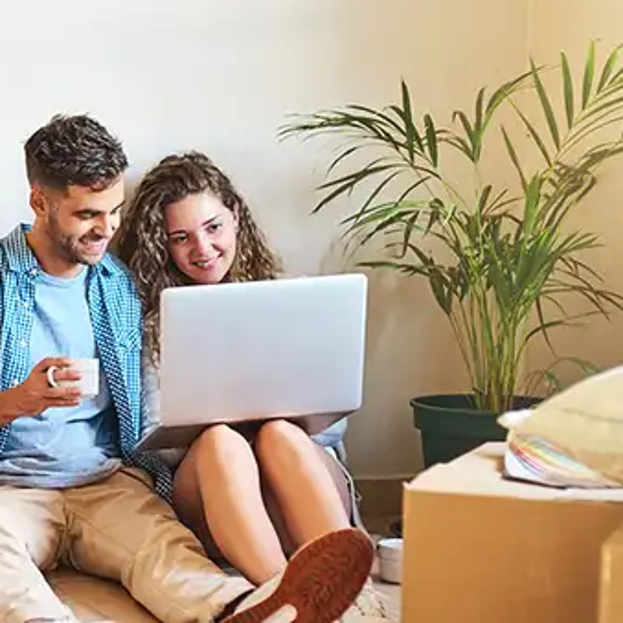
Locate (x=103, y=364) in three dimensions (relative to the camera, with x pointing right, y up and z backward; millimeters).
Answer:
(-380, -97, -2982)

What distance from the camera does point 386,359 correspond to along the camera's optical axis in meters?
3.49

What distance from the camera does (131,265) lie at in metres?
3.09

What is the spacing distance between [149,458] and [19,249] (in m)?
0.45

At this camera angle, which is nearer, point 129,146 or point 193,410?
point 193,410

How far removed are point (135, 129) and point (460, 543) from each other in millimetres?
1477

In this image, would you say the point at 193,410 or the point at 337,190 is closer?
the point at 193,410

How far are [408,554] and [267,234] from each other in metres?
1.42

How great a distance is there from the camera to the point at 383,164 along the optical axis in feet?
11.3

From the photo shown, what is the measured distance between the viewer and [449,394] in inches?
139

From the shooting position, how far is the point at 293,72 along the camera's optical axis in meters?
3.36

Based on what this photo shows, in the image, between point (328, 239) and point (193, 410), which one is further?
point (328, 239)

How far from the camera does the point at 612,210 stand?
11.1 ft

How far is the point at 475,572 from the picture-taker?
2.00 meters

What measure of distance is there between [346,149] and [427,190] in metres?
0.21

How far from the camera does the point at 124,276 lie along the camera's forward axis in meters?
3.05

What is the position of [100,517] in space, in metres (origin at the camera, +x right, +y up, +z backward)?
(-0.36, -0.35, -2.80)

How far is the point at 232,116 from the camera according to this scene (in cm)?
331

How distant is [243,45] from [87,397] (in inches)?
32.7

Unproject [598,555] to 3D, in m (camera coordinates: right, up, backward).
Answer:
(0.34, -0.29, -1.94)

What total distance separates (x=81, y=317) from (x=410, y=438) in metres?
0.88
